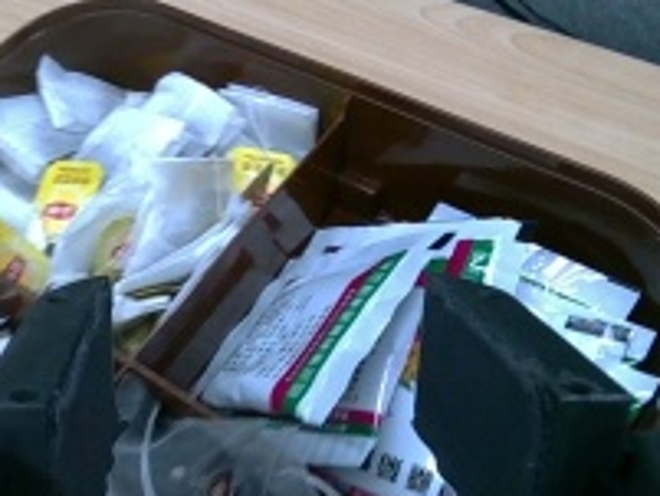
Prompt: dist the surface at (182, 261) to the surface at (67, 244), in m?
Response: Approximately 0.037 meters.

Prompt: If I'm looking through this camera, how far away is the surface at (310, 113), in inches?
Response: Approximately 10.5 inches.

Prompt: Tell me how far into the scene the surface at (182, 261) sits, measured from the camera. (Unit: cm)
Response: Approximately 22.0 centimeters.

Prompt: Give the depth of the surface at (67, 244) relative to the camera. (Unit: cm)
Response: Approximately 21.5 centimeters.

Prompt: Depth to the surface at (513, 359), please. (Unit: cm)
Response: Approximately 8.0 centimeters.

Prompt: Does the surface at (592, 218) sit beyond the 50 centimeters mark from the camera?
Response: No.

